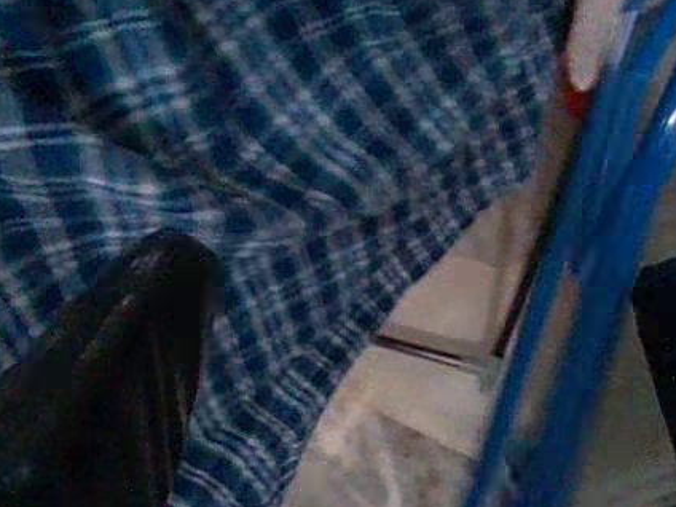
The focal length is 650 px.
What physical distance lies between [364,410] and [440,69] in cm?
68.7

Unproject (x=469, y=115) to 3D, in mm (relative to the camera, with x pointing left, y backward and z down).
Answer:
(-46, -224, -48)

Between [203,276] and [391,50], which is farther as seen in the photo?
[391,50]

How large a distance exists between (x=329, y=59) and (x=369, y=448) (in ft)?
2.294

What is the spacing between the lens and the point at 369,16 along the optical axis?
0.190 metres

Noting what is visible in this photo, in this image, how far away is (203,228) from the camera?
6.46 inches

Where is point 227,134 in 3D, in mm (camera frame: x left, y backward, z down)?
(29, -172, -31)

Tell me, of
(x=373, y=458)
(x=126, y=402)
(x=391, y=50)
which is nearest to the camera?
(x=126, y=402)

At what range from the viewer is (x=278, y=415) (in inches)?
10.02

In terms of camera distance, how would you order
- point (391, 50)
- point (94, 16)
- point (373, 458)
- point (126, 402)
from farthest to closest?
point (373, 458) > point (391, 50) > point (94, 16) > point (126, 402)

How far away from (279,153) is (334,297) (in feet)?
0.245

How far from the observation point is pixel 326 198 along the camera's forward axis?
0.637 ft

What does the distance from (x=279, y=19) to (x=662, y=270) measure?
0.410 ft

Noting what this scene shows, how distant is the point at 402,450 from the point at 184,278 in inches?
30.59

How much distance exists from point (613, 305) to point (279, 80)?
0.112 meters

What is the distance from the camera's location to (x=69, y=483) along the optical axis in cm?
6.2

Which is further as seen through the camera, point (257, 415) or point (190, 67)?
point (257, 415)

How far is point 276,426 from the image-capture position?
25.6cm

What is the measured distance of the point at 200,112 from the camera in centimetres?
16.4

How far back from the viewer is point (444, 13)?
0.203 metres

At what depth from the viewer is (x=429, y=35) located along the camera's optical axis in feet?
0.669

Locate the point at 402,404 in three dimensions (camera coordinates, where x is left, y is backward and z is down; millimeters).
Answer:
(-86, -850, 199)

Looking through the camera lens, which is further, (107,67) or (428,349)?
(428,349)
